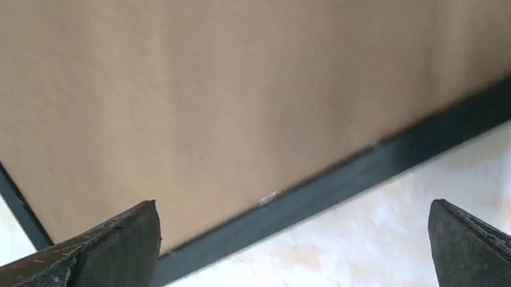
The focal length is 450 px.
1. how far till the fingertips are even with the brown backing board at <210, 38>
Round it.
Close to 0.09 meters.
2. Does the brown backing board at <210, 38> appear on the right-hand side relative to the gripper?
No
